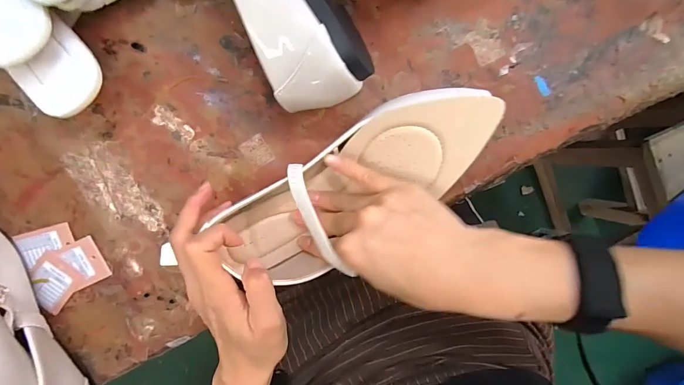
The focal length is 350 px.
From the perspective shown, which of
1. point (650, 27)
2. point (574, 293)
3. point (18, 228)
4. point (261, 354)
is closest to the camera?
point (574, 293)

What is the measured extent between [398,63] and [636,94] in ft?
0.765

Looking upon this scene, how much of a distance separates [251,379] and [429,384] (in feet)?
0.522

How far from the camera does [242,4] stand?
242 mm

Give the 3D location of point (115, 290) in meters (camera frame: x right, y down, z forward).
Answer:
(-0.203, 0.088, 0.315)

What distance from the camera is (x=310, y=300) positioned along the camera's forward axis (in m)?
0.403

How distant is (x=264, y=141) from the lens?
0.313 metres

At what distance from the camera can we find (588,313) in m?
0.202

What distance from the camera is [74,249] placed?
0.304m

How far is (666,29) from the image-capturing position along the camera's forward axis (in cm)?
33.4

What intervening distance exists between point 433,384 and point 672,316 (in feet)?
0.603

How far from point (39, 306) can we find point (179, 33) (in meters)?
0.262

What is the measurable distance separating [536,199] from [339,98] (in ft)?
3.213

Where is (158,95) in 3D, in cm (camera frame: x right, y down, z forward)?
(-15.6, -8.2, 29.9)

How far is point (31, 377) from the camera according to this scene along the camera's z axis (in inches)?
10.21

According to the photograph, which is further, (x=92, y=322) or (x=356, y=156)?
(x=92, y=322)

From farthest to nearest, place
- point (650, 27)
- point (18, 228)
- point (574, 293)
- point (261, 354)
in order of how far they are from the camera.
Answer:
point (650, 27) → point (18, 228) → point (261, 354) → point (574, 293)

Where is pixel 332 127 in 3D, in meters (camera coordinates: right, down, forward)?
(-0.008, -0.059, 0.318)

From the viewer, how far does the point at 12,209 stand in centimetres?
29.8

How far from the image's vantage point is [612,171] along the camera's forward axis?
0.913m

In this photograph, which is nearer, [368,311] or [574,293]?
[574,293]

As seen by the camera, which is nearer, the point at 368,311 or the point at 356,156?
the point at 356,156

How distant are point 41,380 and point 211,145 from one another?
0.716 ft
